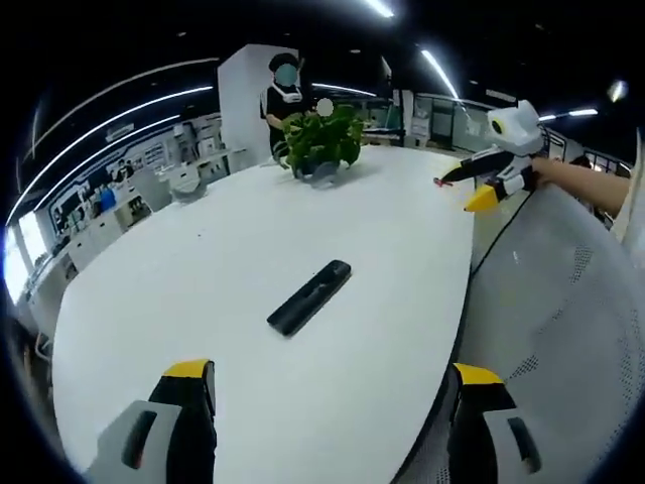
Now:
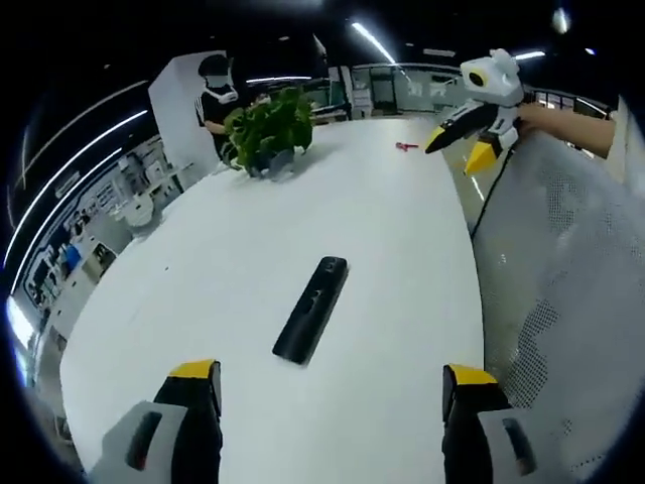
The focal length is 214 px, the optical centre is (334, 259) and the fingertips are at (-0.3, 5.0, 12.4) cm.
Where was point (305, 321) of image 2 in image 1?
[303, 303]
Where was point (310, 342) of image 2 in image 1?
[301, 321]
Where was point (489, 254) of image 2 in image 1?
[481, 289]
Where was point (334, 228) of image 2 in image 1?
[351, 238]
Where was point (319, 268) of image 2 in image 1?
[327, 267]
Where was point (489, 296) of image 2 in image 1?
[474, 326]
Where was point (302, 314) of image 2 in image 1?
[302, 297]
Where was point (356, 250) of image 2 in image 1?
[363, 260]
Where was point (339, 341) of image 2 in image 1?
[325, 327]
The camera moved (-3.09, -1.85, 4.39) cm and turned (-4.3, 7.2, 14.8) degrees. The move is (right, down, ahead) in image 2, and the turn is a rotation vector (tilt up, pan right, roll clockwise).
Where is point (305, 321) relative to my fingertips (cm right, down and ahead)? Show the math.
Same point in image 1: (303, 303)
Lens distortion: small
With the camera's turn undone = (303, 303) rotated by (4.3, -7.2, -14.8) degrees = (286, 297)
Parallax in y = 297 − 321 = -24 px
Pixels from centre = 297 − 259 = 38 px
Depth = (focal length × move down − pixels from centre × move ahead) ÷ parallax = (214 × (-1.85) − 38 × 4.39) ÷ (-24) = (-395.9 − 166.82) ÷ (-24) = -562.72 ÷ (-24) = 23.4 cm
Right of the camera ≈ -3.3 cm
Down from the camera ≈ 7.0 cm
Offset = (right, down, depth) − fingertips = (-3.3, 7.0, 23.4) − (-0.3, 5.0, 12.4) = (-3.0, 2.0, 11.0) cm
Between the fingers? no
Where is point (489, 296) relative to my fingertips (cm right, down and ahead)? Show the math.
Same point in image 1: (474, 326)
Lens distortion: too large to triangulate
Depth by eye ≈ 21.7 cm
Right of the camera ≈ 19.8 cm
Down from the camera ≈ 4.7 cm
Offset = (right, down, depth) − fingertips = (19.8, 4.7, 21.7) − (-0.3, 5.0, 12.4) = (20.1, -0.3, 9.3) cm
Between the fingers? no
